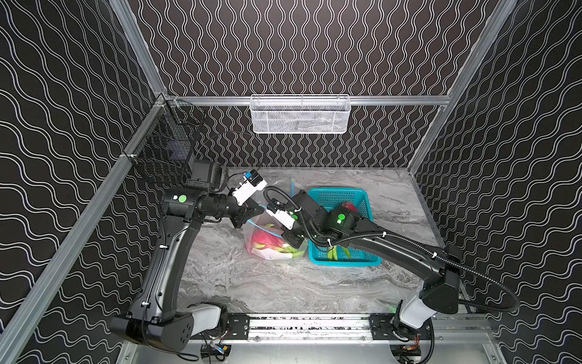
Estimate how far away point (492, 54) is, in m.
0.766
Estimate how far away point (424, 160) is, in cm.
117.2
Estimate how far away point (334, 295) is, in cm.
83.2
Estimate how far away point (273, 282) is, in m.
0.858
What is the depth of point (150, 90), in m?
0.884
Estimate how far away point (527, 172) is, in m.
1.102
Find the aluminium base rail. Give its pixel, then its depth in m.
(282, 328), 0.771 m
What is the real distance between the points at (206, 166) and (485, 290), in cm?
98.4
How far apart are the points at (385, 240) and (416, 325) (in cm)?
34.0
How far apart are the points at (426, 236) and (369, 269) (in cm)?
31.4
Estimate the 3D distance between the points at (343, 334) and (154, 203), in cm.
85.4
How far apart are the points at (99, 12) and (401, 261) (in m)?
1.023
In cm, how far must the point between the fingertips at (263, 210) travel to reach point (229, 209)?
12.7
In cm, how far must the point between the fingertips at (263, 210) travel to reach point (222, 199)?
14.8
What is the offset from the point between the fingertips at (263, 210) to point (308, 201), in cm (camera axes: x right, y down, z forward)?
12.3, -3.2, -14.0
